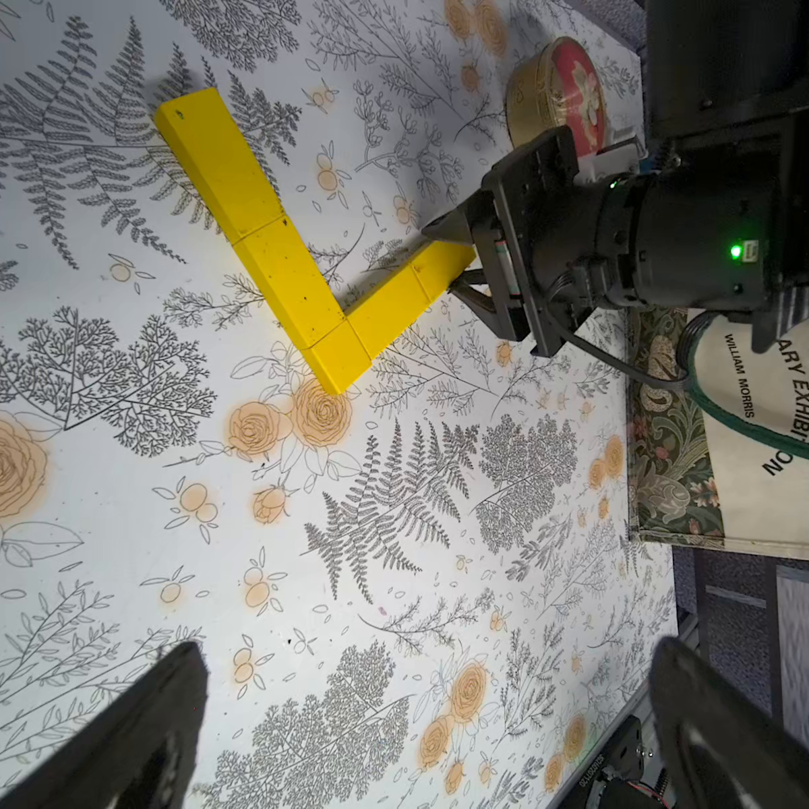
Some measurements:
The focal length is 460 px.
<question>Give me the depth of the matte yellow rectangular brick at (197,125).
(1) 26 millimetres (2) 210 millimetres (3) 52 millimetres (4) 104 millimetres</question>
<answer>2</answer>
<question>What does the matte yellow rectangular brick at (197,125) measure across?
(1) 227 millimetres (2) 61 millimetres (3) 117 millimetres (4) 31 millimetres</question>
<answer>4</answer>
